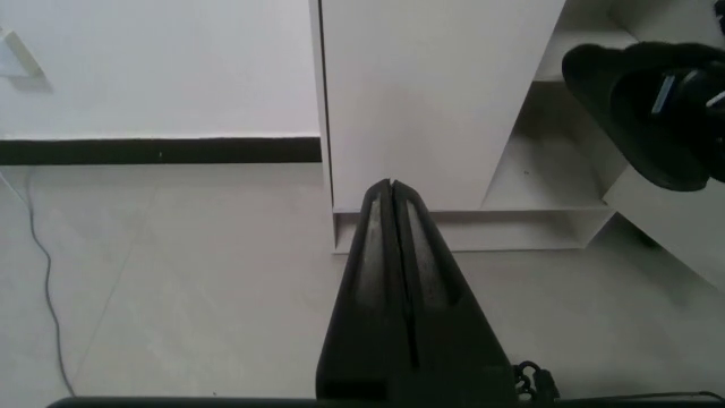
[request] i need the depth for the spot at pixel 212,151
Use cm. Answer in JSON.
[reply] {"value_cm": 82.8}
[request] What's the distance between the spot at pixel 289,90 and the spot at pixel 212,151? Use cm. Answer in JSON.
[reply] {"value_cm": 23.7}
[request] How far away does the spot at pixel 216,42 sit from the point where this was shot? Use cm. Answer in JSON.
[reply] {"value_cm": 66.2}
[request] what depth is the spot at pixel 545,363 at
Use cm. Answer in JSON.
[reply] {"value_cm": 63.2}
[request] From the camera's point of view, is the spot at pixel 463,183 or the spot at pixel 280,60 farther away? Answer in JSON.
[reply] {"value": "spot at pixel 280,60"}
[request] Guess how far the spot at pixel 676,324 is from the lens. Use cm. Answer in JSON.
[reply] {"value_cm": 68.9}
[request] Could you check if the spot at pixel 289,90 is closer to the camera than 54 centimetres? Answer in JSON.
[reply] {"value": false}
